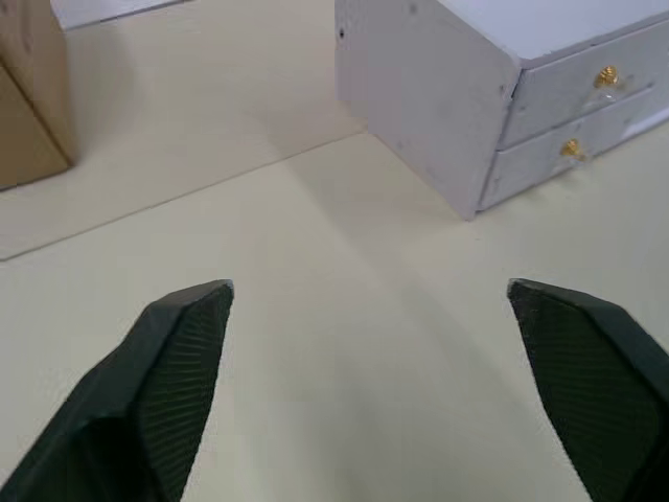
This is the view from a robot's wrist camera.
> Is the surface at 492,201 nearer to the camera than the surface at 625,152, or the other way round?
the surface at 492,201
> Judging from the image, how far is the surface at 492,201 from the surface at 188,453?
10.7 inches
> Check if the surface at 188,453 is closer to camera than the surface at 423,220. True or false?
true
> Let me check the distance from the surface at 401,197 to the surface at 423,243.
1.9 inches
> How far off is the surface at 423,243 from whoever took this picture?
11.5 inches
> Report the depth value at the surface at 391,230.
11.8 inches
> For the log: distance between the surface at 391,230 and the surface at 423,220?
1.0 inches
